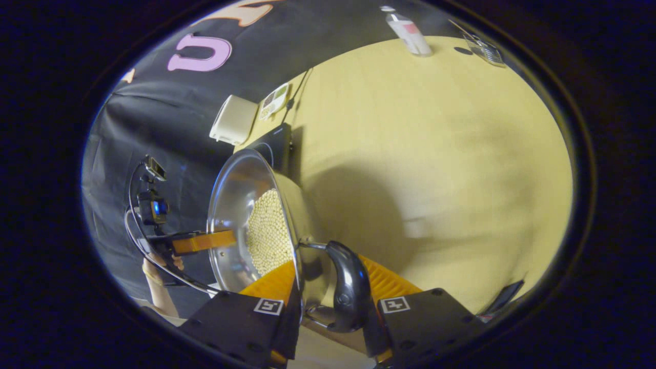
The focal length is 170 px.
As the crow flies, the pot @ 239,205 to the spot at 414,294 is twenty-nine centimetres.
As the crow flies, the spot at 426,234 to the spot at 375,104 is twenty-eight centimetres.
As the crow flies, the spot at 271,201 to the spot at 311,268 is fifteen centimetres.
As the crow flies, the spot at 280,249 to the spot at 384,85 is thirty-nine centimetres.
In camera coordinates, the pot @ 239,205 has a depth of twenty-six centimetres.
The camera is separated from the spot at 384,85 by twenty-seven centimetres.
